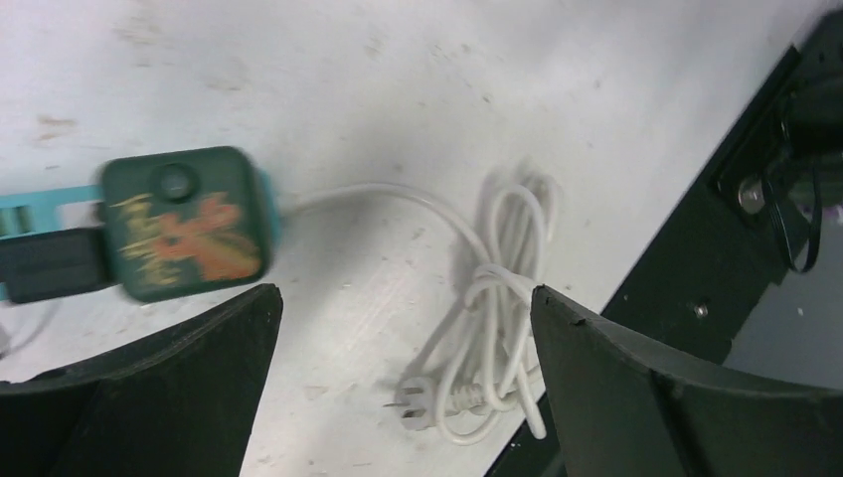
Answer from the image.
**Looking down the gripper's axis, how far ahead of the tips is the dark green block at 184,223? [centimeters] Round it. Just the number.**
3

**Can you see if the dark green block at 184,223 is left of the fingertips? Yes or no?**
yes

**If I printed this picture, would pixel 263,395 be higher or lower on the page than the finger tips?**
lower

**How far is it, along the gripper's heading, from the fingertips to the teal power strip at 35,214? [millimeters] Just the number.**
55

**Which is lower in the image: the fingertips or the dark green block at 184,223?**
the fingertips

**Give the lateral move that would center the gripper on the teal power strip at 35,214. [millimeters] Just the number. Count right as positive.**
-177

